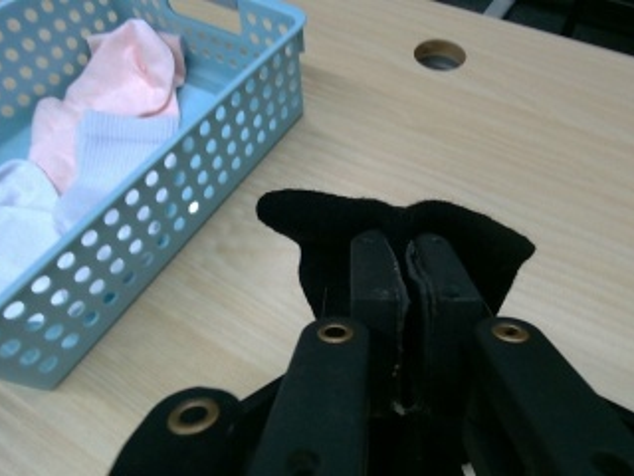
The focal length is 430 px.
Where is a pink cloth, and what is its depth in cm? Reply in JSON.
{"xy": [129, 80], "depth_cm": 37.1}
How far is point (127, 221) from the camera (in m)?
0.235
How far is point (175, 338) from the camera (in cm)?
26.2
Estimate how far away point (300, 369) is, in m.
0.063
